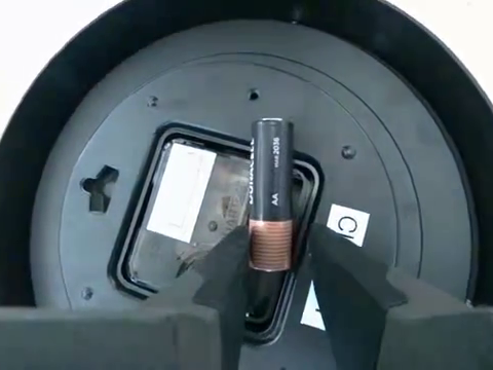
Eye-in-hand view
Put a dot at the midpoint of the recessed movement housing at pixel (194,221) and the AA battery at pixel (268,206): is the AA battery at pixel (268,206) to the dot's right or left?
right

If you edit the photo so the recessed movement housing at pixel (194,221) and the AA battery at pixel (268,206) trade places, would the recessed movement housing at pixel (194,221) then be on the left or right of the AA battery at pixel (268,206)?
right

